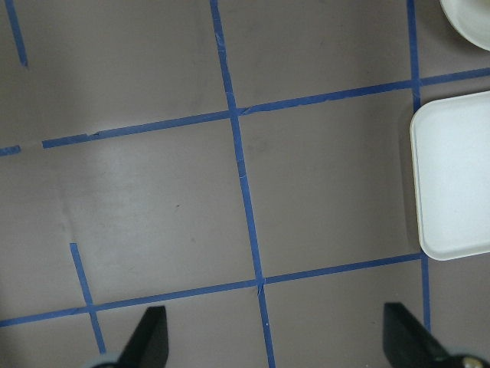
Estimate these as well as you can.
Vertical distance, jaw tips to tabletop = 32.6 cm
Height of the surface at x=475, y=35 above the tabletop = 1.6 cm
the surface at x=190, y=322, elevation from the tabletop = 0.0 cm
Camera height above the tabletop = 46.9 cm
